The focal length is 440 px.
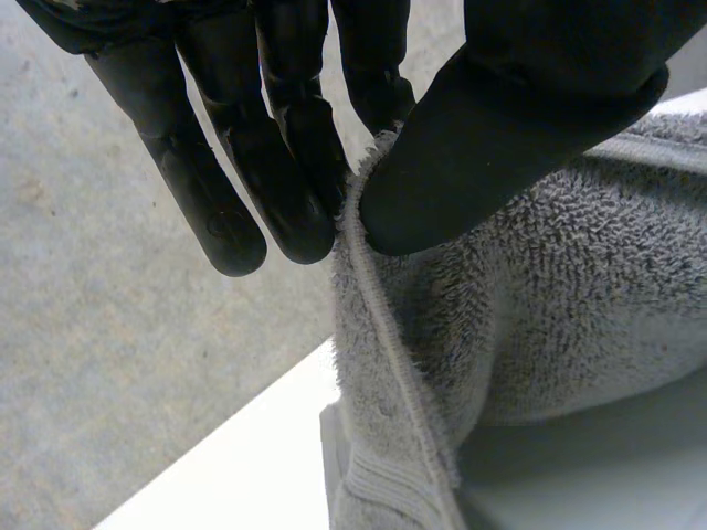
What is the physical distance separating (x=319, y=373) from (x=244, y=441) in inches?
5.11

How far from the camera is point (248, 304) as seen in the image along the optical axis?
65.6cm

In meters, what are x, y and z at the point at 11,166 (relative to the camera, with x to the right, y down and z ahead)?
(-0.438, -0.131, 0.549)

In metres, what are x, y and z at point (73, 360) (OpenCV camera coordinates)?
(-0.379, 0.124, 0.579)

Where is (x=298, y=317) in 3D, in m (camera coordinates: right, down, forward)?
(-0.088, 0.077, 0.684)

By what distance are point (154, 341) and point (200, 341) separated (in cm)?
6.3

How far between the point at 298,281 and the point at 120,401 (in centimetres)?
30.2

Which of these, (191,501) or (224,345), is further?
(224,345)

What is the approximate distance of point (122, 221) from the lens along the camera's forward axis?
1.949 feet

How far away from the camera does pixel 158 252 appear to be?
0.611 meters

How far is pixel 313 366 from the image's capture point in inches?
25.17

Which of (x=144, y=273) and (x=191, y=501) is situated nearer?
(x=191, y=501)

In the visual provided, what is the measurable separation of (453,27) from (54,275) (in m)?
0.746

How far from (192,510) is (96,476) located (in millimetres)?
206

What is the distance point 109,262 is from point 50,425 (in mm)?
230

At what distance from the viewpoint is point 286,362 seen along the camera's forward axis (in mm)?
677

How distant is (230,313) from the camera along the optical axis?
64.8cm

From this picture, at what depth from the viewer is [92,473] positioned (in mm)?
591

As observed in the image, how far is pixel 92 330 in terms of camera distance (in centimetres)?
58.6

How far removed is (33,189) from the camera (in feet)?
1.830
